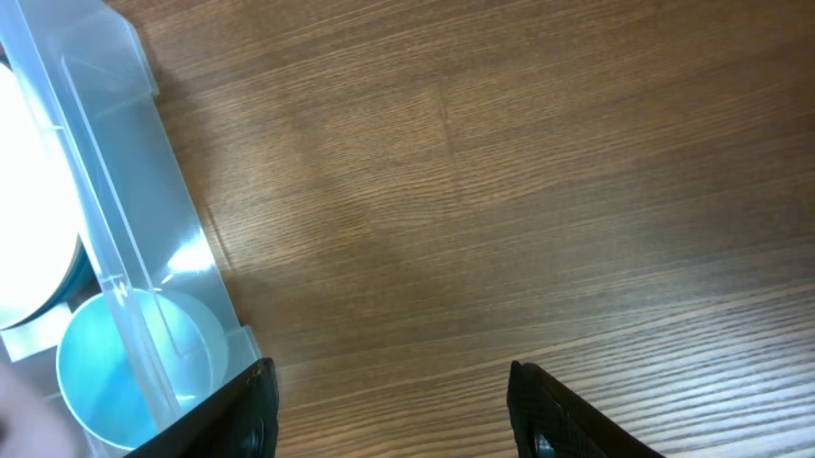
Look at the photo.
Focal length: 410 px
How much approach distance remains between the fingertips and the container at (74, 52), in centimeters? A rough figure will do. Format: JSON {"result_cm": 19}
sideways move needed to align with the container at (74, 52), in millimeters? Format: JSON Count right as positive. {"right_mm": -199}
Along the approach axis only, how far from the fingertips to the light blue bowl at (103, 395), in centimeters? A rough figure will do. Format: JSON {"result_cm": 15}
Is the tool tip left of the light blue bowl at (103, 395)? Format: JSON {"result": false}
